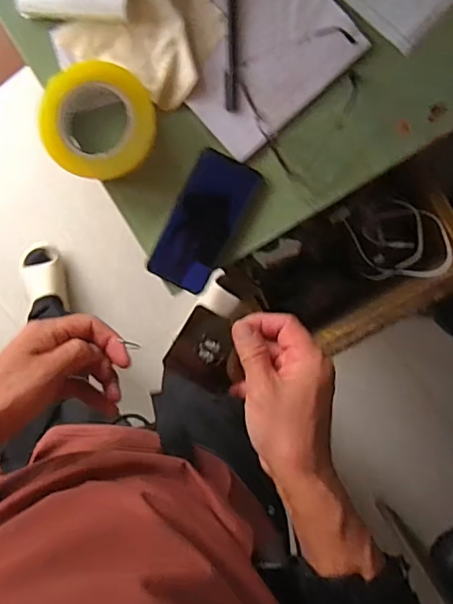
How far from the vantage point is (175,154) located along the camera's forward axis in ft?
1.934

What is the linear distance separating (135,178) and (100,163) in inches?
2.16

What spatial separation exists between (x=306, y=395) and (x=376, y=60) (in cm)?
39.0

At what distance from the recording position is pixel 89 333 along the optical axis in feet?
1.401

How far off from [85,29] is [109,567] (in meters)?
0.524

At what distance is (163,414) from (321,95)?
1.323ft

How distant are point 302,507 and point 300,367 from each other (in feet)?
0.330

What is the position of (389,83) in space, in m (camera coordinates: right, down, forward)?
(0.176, -0.247, 0.584)

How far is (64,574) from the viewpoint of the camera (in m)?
0.296

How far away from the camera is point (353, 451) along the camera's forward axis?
144.0cm

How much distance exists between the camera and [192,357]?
1.483 ft

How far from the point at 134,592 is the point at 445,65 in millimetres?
586

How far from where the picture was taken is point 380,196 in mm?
700

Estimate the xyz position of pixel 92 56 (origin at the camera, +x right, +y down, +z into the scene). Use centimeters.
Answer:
(-15.6, -28.4, 55.1)

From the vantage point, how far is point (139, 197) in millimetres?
599

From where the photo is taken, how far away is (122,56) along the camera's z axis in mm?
549

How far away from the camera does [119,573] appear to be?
1.009 feet

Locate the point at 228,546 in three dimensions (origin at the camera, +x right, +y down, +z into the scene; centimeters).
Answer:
(-0.3, 17.8, 40.6)
